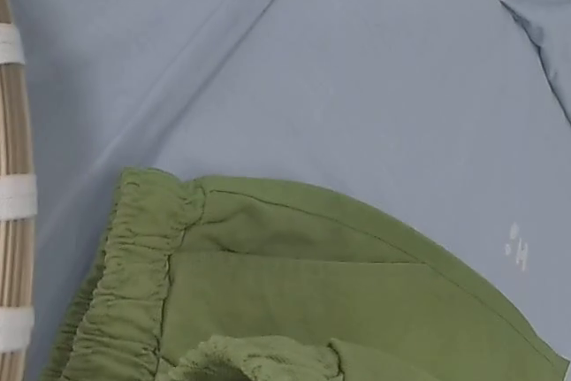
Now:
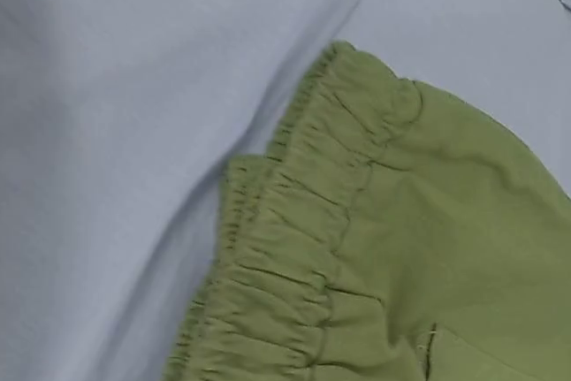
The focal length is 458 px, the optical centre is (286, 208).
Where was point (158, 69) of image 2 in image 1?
[56, 84]
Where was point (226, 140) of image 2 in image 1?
[115, 148]
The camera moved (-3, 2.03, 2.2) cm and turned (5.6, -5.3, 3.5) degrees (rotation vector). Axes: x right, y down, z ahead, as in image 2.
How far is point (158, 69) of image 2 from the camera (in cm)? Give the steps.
Match in image 1: (56, 84)
Lens distortion: too large to triangulate
Depth ≈ 14.3 cm
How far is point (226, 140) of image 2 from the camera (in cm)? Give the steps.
Match in image 1: (115, 148)
Lens distortion: too large to triangulate
Depth ≈ 15.2 cm
